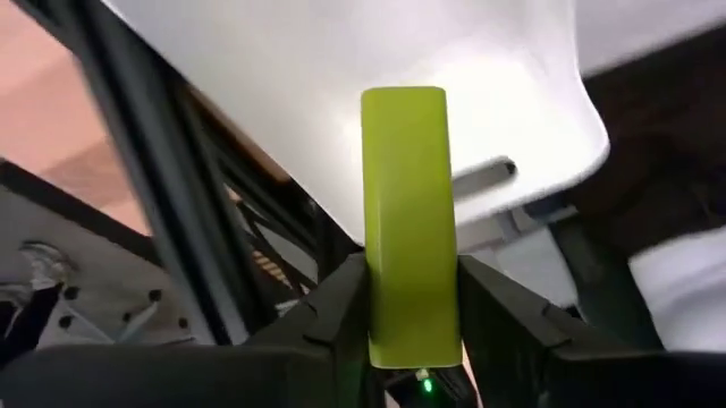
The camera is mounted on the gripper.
how far the lime green block seen at (410, 215) from the white tray seen at (488, 92)
Tell me briefly. Answer: Straight line: 6.7 inches.
What gripper opening do I need for the lime green block seen at (410, 215)? Answer in a sentence. Answer: It's about 0.9 inches across.
Can u tell how long the lime green block seen at (410, 215) is
Tell me briefly. Answer: Roughly 2.9 inches at its longest.
